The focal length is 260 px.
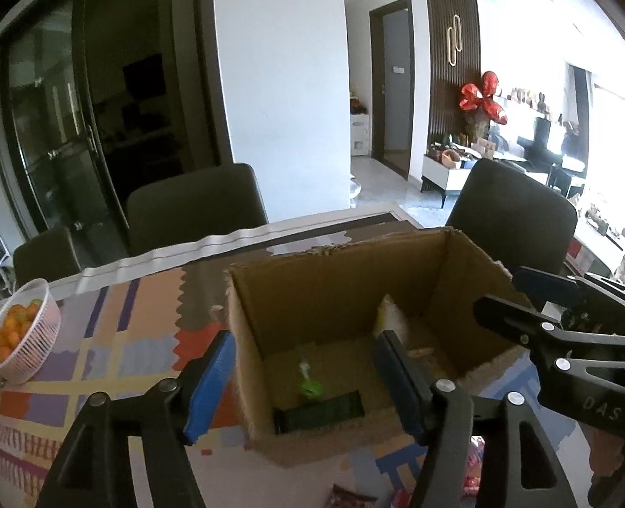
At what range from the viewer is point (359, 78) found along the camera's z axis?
3.01 m

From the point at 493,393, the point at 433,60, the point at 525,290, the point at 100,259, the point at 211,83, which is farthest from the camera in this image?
the point at 433,60

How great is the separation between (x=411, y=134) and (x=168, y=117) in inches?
87.46

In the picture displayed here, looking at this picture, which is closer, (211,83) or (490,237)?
(490,237)

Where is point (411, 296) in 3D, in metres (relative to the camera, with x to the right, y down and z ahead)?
(0.119, 0.050, 0.295)

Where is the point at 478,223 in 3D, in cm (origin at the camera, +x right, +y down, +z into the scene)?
(48.2, -9.4, 64.4)

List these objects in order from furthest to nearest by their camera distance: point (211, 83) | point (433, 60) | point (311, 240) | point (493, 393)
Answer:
point (433, 60) → point (211, 83) → point (311, 240) → point (493, 393)

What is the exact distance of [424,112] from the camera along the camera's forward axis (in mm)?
2041

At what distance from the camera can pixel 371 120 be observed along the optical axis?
310.8 centimetres

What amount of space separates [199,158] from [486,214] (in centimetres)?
136.3

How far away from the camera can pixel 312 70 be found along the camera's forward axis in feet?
3.29

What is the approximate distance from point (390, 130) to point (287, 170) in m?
2.48

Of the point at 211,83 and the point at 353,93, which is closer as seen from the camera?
the point at 211,83

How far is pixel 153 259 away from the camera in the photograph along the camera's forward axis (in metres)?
0.49

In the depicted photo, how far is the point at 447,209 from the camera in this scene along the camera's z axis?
7.120ft

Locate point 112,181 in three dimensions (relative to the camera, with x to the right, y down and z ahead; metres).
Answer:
(-1.136, -0.431, 1.127)

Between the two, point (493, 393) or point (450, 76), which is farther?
point (450, 76)

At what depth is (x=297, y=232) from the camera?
537 mm

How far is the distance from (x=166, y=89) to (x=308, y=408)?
1544 mm

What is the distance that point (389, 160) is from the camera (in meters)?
3.28

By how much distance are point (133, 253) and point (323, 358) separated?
590mm

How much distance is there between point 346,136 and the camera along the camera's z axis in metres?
1.25

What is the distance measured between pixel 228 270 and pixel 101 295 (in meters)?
0.42
